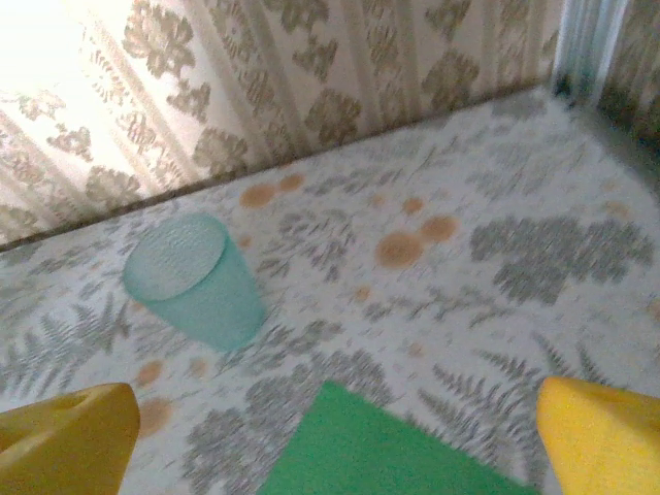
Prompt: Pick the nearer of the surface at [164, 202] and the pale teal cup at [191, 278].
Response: pale teal cup at [191, 278]

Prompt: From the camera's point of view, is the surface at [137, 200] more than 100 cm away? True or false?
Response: false

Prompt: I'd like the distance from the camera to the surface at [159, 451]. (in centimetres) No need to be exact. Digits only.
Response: 29

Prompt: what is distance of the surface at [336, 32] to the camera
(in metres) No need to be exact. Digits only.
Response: 0.41

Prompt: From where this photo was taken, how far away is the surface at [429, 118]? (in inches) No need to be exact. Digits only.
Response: 20

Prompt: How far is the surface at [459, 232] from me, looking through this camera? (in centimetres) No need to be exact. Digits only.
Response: 36

